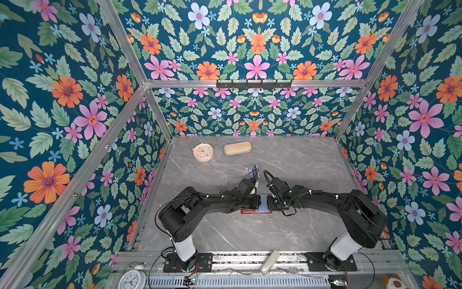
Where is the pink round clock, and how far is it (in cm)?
(203, 152), 111.6 cm
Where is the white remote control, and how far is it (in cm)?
(270, 262), 72.1 cm
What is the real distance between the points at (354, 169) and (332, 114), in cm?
37.1
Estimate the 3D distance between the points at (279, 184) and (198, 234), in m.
0.459
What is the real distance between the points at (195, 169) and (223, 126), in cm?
35.0
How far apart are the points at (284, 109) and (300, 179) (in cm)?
43.8
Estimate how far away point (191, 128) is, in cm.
121.9
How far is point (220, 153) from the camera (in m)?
1.139
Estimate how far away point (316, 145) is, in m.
1.189
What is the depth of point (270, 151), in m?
1.151
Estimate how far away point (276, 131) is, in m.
1.242
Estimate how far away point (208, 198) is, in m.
0.557
